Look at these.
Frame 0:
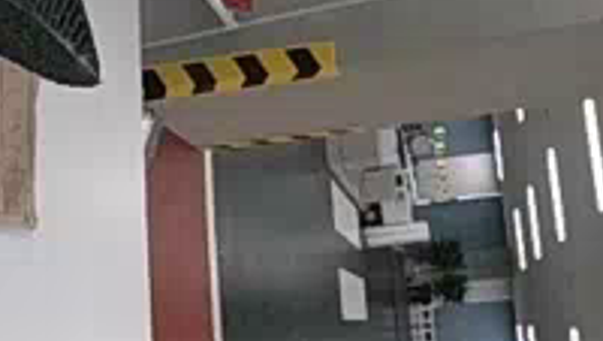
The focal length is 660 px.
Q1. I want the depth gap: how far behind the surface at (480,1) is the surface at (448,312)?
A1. About 7.26 metres.

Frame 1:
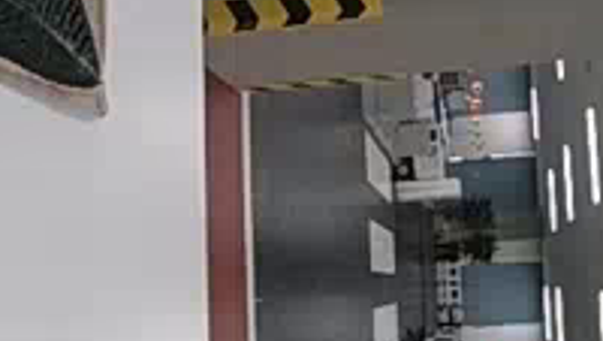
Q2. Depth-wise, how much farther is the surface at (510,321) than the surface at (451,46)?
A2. About 6.57 metres.

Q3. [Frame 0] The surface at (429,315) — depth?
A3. About 9.51 metres.

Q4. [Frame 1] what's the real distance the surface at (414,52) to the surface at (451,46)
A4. About 0.15 metres.

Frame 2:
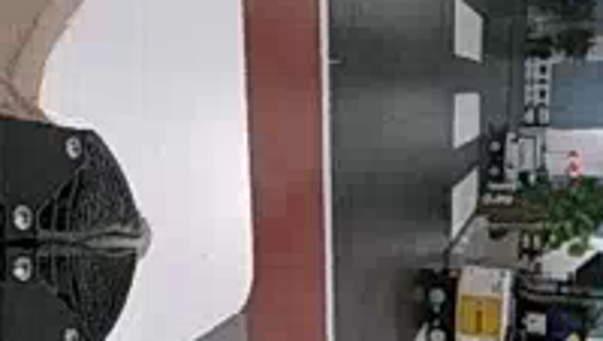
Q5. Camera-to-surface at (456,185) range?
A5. About 7.02 metres.

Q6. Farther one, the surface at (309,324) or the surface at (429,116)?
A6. The surface at (429,116).

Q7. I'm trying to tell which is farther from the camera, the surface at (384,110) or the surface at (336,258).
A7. The surface at (384,110).

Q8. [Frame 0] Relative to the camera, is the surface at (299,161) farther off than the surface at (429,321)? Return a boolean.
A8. False

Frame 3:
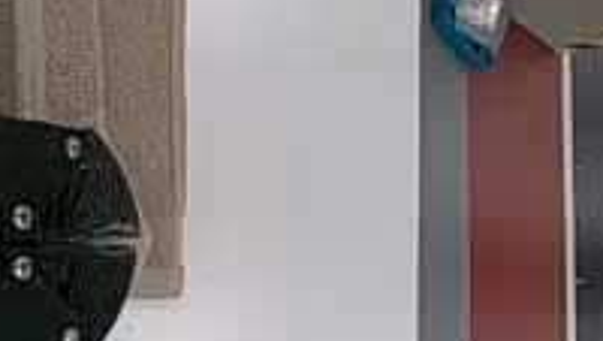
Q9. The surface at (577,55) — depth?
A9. About 3.14 metres.

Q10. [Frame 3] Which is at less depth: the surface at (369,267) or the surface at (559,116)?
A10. The surface at (369,267).

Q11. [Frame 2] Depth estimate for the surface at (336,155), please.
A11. About 3.41 metres.

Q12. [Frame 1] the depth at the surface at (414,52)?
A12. About 2.70 metres.

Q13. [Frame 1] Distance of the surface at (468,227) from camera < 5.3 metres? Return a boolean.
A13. False

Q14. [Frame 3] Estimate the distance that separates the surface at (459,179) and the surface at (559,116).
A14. About 0.99 metres.

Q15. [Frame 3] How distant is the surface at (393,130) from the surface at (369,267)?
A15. About 0.10 metres.

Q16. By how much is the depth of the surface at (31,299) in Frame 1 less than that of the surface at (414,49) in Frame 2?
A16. 4.51 metres.

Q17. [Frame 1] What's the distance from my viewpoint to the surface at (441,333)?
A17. About 9.47 metres.

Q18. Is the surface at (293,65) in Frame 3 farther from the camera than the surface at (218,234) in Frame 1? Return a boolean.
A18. False

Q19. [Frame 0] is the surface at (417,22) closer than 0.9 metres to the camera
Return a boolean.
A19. False

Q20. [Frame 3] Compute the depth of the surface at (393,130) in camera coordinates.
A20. About 0.47 metres.

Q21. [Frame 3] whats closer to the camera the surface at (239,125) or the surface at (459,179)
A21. The surface at (239,125).

